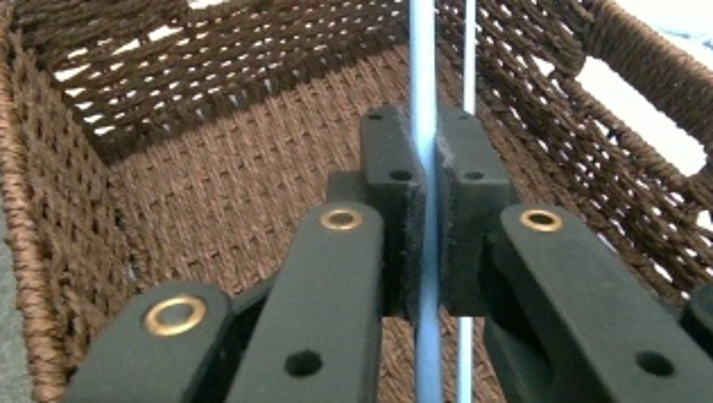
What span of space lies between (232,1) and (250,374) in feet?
0.936

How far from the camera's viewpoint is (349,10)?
34.1cm

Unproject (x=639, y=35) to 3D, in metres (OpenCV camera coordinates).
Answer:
(0.129, -0.076, 0.214)

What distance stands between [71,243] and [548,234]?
0.182 meters

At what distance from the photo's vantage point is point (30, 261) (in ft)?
0.493

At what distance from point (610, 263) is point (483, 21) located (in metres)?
0.273

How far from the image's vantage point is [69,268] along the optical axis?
178 millimetres

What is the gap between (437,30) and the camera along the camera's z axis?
362mm

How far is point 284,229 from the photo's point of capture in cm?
28.5

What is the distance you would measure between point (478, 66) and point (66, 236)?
26.0cm

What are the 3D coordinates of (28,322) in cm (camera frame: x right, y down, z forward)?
(-9.0, 3.3, 14.0)

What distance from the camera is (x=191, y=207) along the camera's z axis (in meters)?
0.295

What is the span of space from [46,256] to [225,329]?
5.15 inches

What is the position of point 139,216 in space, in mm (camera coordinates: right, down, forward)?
(-126, 8, 292)

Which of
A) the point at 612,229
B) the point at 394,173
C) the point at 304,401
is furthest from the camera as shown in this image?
the point at 612,229

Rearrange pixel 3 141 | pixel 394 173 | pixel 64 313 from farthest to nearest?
pixel 3 141, pixel 64 313, pixel 394 173

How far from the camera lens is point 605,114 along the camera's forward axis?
0.821ft

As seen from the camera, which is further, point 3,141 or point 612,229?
point 612,229

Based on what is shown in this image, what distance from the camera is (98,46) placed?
27.1cm

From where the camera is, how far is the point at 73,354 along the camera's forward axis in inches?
5.88

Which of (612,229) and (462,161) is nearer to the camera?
(462,161)

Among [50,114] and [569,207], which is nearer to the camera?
[50,114]

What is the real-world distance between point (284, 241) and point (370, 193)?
0.199 metres
